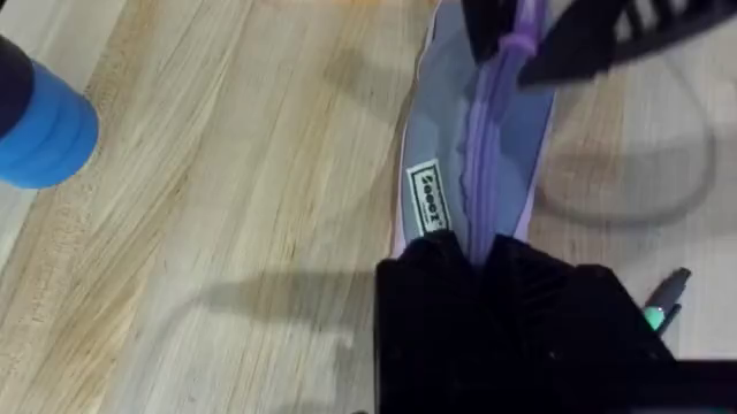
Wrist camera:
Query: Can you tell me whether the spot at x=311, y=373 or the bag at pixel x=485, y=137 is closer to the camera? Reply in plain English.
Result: Going with the bag at pixel x=485, y=137.
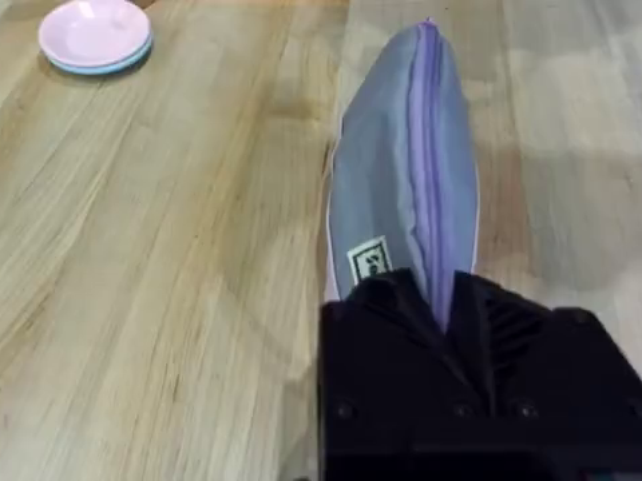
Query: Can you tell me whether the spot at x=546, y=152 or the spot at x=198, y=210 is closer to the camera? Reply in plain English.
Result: Going with the spot at x=198, y=210.
